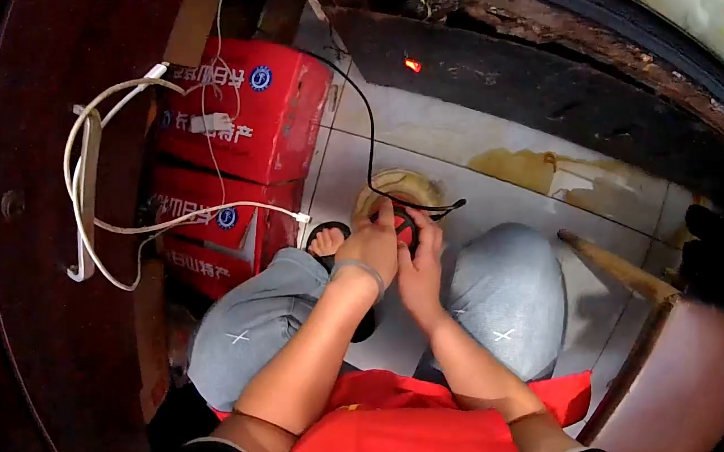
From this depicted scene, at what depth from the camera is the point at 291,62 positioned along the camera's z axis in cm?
49.8

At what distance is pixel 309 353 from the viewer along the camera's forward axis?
1.093 feet

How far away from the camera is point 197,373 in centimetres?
34.5

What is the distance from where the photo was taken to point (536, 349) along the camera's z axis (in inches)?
16.00

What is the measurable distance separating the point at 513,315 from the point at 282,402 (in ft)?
1.011

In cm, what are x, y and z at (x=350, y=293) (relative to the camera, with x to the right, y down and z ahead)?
(-1.2, 6.9, 34.9)

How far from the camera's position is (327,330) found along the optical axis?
34.1 centimetres

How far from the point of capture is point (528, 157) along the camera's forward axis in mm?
643

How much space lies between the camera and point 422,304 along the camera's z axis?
423mm

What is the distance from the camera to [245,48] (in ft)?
1.683

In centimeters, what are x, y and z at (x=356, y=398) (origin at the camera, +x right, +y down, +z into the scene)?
(-0.9, 21.4, 38.6)

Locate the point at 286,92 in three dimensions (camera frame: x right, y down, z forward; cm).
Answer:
(-12.3, -21.1, 51.0)

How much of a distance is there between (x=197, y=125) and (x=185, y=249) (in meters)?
0.235

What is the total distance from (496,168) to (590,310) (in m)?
0.434

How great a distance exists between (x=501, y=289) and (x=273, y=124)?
0.424 metres

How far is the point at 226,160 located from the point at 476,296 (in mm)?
452

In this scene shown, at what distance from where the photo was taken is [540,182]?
0.669 metres

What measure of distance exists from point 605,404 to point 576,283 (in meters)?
0.403
